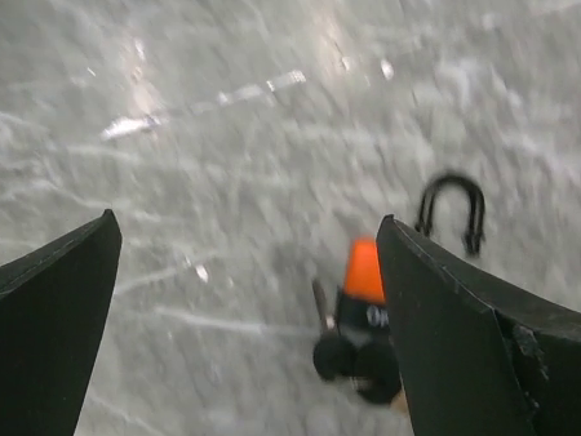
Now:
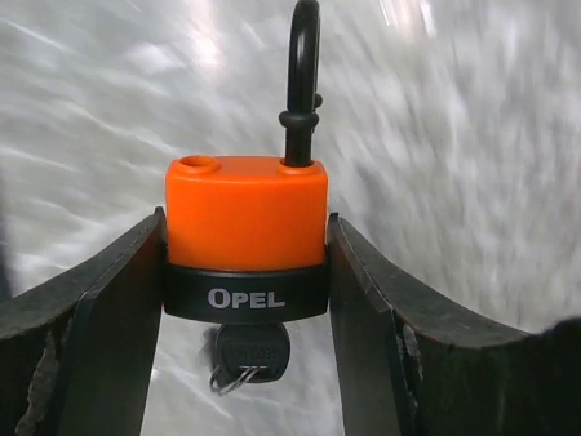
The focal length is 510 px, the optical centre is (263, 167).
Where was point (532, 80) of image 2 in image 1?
[487, 119]
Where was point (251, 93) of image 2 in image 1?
[226, 154]
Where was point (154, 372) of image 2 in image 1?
out of view
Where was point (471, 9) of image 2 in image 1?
[425, 59]
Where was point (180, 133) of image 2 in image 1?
[157, 200]
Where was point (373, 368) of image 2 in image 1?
on the gripper
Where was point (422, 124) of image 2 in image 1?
[394, 168]
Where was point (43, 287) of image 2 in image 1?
on the gripper
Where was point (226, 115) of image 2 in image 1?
[203, 177]
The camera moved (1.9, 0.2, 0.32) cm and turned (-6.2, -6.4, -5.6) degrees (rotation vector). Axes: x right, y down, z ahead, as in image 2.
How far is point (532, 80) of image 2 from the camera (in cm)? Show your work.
Same point in image 1: (487, 119)
Lens distortion: small
With the camera's turn undone = (487, 119) rotated by (6.2, 6.4, 5.6) degrees = (569, 85)
Disparity in x = 569 - 532 = 37 px
Pixels from centre = 569 - 263 = 306 px
Depth = (focal length * move right - pixels from centre * move ahead) / disparity = (510 * 1.9 - 306 * 0.32) / 37 = (969 - 97.92) / 37 = 871.08 / 37 = 23.5 cm
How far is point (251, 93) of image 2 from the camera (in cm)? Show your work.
Same point in image 1: (226, 154)
Lens distortion: small
With the camera's turn undone = (226, 154) rotated by (6.2, 6.4, 5.6) degrees = (287, 98)
Disparity in x = 287 - 251 = 36 px
Pixels from centre = 287 - 263 = 24 px
Depth = (focal length * move right - pixels from centre * move ahead) / disparity = (510 * 1.9 - 24 * 0.32) / 36 = (969 - 7.68) / 36 = 961.32 / 36 = 26.7 cm
